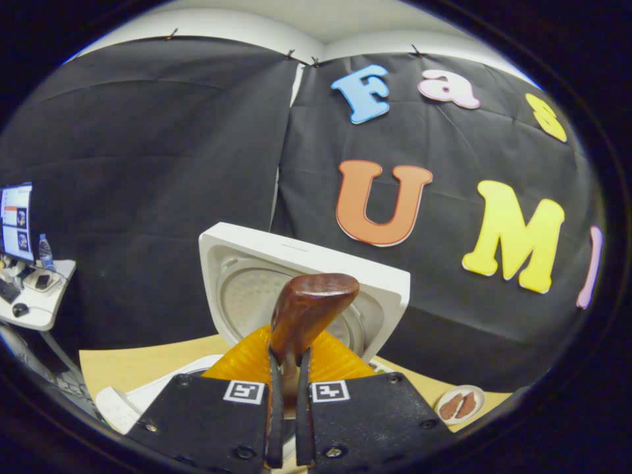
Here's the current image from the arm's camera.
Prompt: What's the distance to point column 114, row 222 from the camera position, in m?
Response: Close to 0.515m.

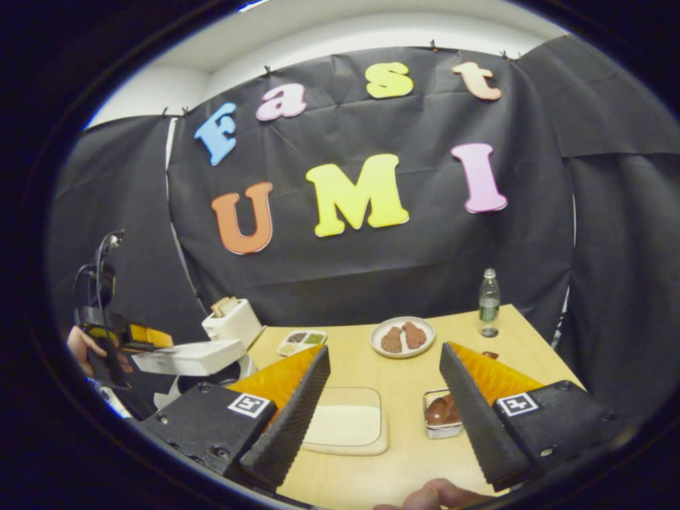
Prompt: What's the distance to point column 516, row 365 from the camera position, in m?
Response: Close to 0.364m.

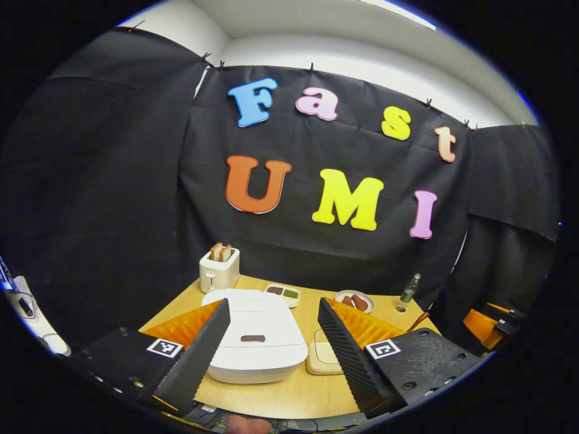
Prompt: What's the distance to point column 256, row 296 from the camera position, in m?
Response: Close to 0.490m.

